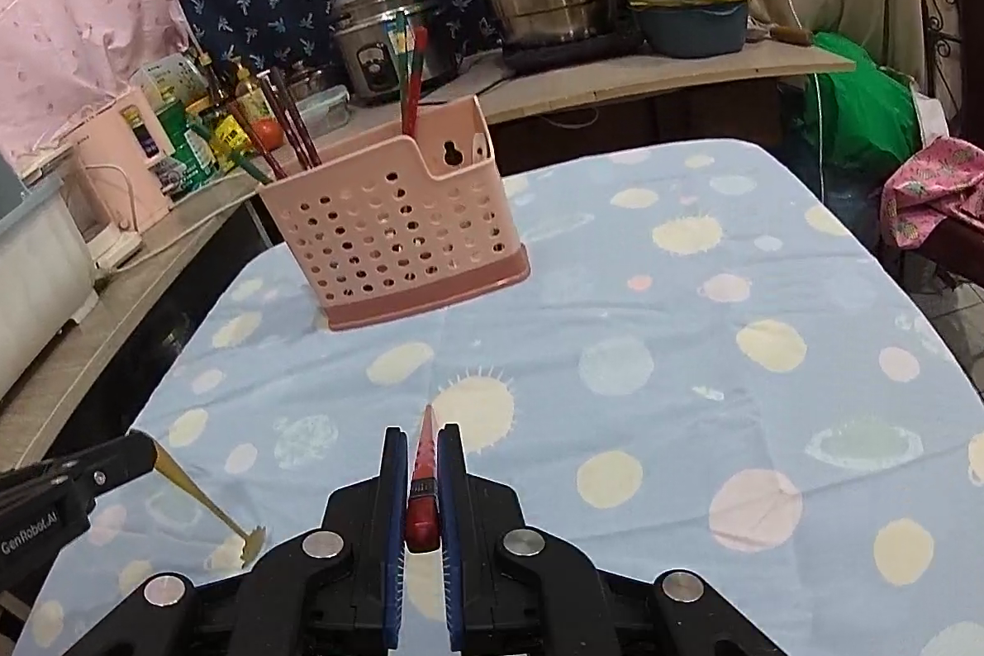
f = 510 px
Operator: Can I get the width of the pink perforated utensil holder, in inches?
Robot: 7.1
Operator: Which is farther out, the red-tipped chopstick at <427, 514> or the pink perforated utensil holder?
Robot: pink perforated utensil holder
